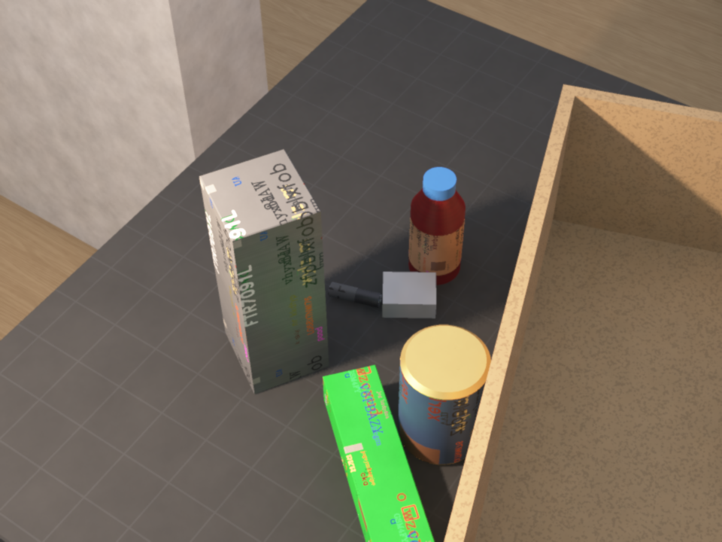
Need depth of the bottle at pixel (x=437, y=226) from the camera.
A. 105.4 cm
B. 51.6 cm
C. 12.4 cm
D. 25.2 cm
A

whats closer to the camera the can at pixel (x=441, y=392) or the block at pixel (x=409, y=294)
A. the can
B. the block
A

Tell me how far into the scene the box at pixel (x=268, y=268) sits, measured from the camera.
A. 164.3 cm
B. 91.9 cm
B

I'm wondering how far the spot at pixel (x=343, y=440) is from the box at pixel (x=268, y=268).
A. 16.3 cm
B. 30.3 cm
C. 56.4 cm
A

